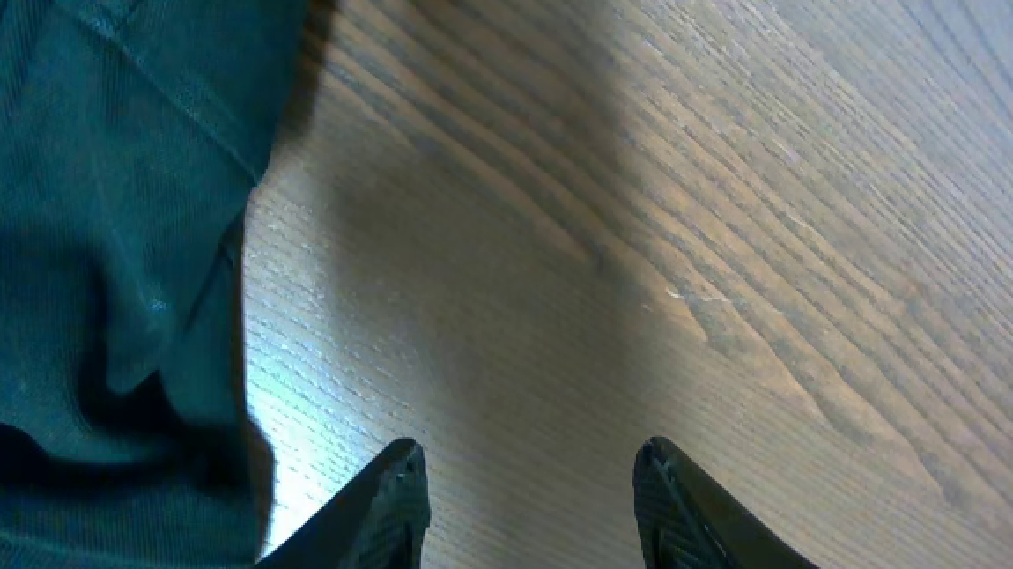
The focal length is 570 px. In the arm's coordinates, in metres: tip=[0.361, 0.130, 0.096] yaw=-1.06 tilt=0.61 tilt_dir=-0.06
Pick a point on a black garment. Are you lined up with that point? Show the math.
Black garment: at (131, 41)
Where the gripper would land if lowered vertically: (419, 376)
Gap right in the picture: about -0.074 m
Gap up in the picture: about 0.084 m
Picture right, in the arm's axes = (cos(yaw), sin(yaw)) = (cos(-1.06), sin(-1.06)) = (0.489, -0.872)
Picture up, in the arm's axes = (-sin(yaw), cos(yaw)) = (0.872, 0.489)
Move = gap right * picture right + gap up * picture up = -0.074 * (0.489, -0.872) + 0.084 * (0.872, 0.489) = (0.037, 0.106) m
Target = tip + move = (0.361, 0.130) + (0.037, 0.106) = (0.398, 0.236) m
Length of the move = sqrt(0.037^2 + 0.106^2) = 0.112 m
Lined up (within 0.02 m)? 0.112 >= 0.02, so no
